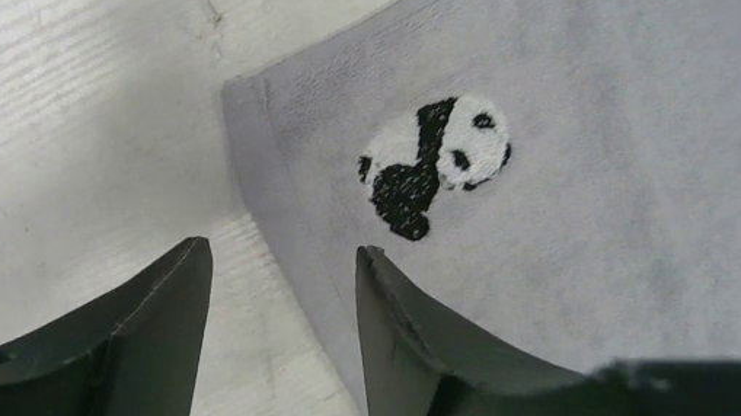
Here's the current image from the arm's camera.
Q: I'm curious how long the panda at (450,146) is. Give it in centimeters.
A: Probably 6.2 centimeters.
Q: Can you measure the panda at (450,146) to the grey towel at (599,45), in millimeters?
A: Somewhere around 75 millimeters.
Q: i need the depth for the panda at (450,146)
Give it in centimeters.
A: Depth: 22.5 centimeters.
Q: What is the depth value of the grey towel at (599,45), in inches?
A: Around 9.1 inches.
